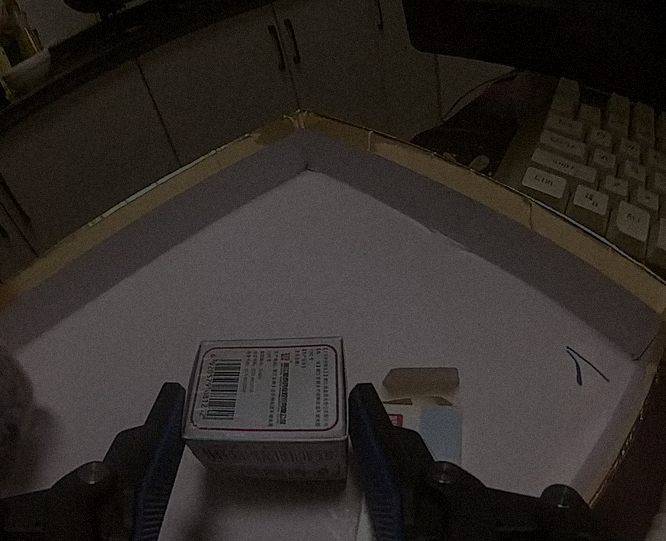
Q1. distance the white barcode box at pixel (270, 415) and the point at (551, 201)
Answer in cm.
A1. 16.0

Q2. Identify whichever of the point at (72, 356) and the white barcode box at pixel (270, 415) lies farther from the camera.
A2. point at (72, 356)

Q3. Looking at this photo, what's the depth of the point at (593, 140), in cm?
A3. 19.5

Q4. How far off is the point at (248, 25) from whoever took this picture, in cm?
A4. 85.2

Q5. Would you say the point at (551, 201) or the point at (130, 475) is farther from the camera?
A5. point at (551, 201)

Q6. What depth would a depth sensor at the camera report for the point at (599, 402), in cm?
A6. 13.3

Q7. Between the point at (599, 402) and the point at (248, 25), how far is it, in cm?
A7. 99.5

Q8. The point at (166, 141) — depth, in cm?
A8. 82.6

